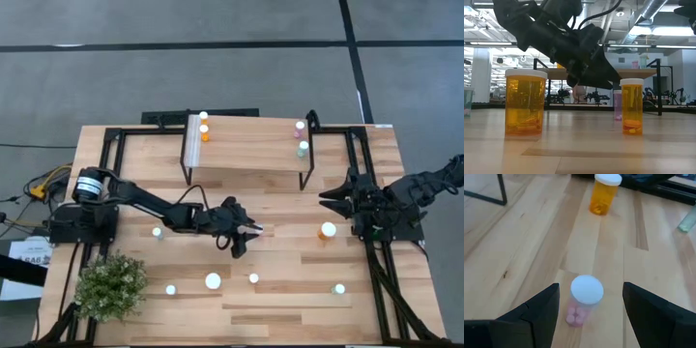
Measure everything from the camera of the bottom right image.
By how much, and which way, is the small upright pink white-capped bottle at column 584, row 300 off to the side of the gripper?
left 0.4 cm
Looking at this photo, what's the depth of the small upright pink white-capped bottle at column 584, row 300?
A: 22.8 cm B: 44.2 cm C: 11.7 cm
C
